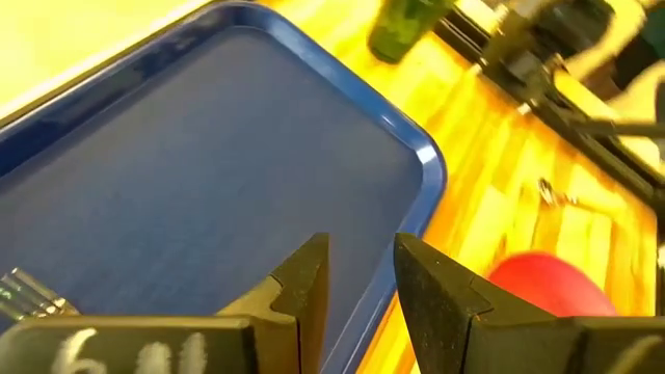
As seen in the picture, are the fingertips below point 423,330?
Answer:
No.
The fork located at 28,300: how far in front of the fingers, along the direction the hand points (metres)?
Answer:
0.108m forward.
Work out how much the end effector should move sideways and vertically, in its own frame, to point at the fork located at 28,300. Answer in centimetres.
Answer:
It's 23.9cm to the left and 10.7cm down in the gripper's frame.
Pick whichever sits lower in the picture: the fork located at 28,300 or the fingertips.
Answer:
In the picture, the fork located at 28,300 appears lower than the fingertips.
